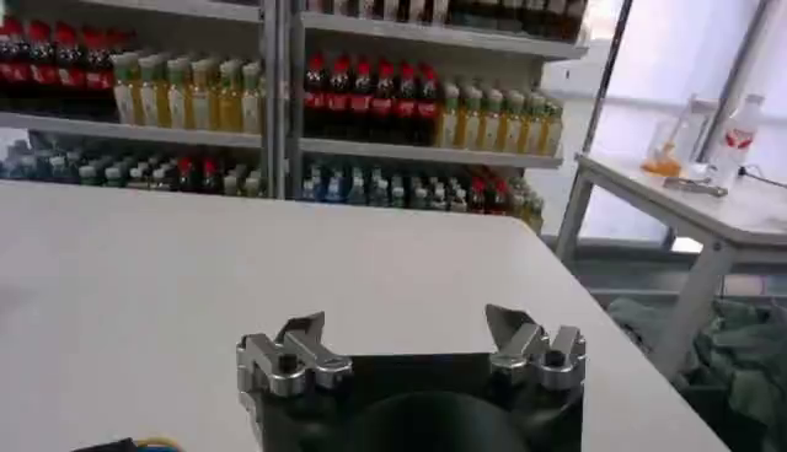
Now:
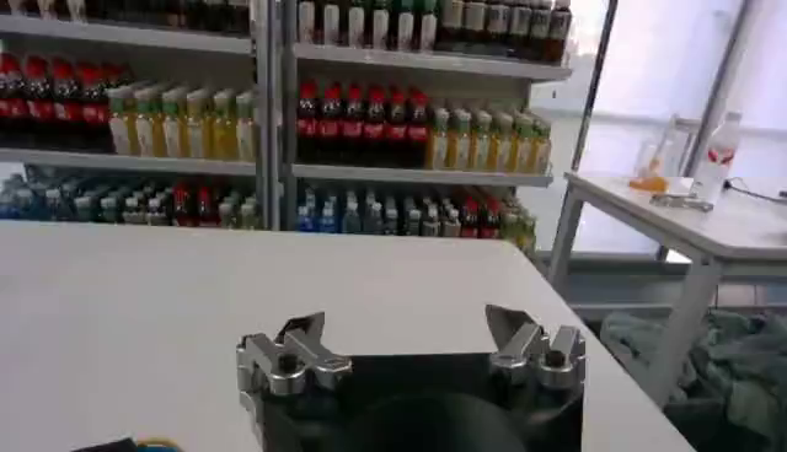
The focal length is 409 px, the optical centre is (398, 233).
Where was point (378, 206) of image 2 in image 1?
[384, 184]
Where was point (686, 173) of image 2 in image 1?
[701, 158]
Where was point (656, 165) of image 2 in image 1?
[670, 148]
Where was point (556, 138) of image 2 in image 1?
[568, 119]
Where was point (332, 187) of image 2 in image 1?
[338, 163]
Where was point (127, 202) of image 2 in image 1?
[131, 172]
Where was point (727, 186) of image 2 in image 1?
[742, 172]
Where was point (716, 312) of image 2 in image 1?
[721, 301]
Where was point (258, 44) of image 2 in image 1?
[266, 12]
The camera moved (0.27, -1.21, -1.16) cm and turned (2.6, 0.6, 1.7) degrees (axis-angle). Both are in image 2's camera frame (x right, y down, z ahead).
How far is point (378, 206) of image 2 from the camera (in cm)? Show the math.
In image 1: (384, 184)
Lens distortion: small
Corrected for the turn = (384, 184) rotated by (-2.6, -0.6, -1.7) degrees = (379, 203)
Disparity in y = 203 - 206 = -3 px, too small to triangulate
Depth by eye ≈ 137.0 cm
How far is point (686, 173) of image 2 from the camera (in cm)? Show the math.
In image 1: (701, 158)
Lens distortion: small
Corrected for the turn = (701, 158) rotated by (-2.6, -0.6, -1.7) degrees = (690, 169)
Disparity in x = 690 - 686 = 4 px, too small to triangulate
Depth by eye ≈ 211.5 cm
